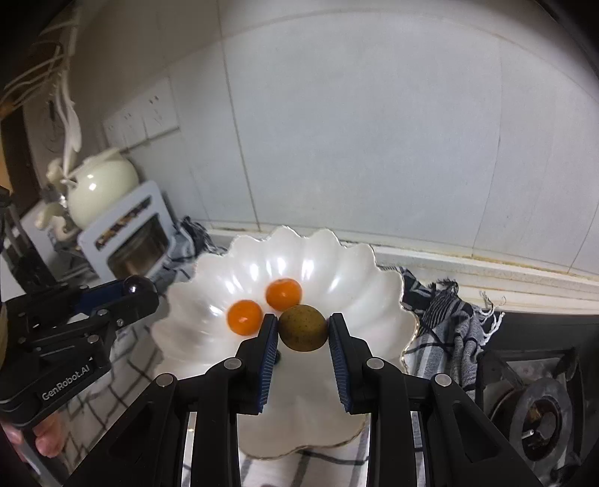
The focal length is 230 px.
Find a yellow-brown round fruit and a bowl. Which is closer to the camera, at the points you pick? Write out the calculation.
Yellow-brown round fruit: at (302, 325), depth ≈ 11.3 cm
Bowl: at (340, 278), depth ≈ 30.6 cm
Comparison: 11.3 < 30.6
Closer to the camera: yellow-brown round fruit
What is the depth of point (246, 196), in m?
0.341
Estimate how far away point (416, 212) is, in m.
0.272
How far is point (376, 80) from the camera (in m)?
0.183
